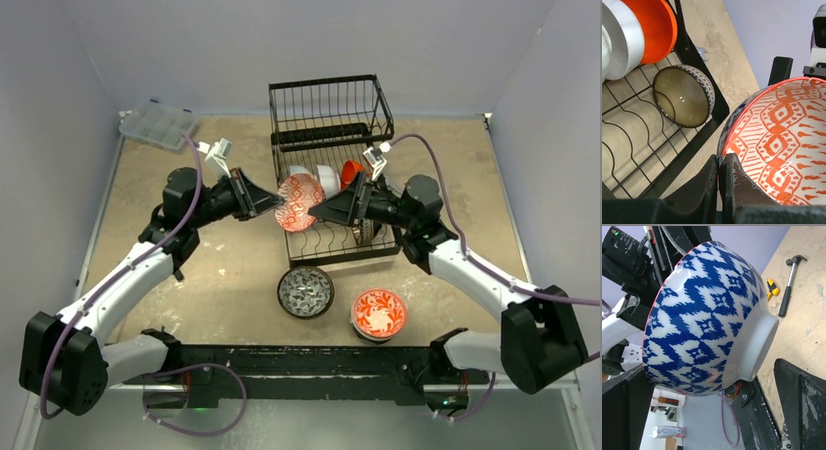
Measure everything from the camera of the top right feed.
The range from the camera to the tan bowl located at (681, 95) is 40.6 cm.
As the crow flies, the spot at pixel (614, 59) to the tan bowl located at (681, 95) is 13.0 cm.
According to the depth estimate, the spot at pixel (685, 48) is 45.4 cm from the camera.
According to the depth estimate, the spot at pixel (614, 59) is 30.2 cm from the camera.
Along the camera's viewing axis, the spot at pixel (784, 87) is 15.8 cm out.
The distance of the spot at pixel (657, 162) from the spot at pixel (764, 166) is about 25.9 cm.
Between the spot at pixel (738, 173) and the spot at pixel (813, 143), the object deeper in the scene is the spot at pixel (813, 143).
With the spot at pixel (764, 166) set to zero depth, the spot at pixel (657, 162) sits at 21.8 cm.
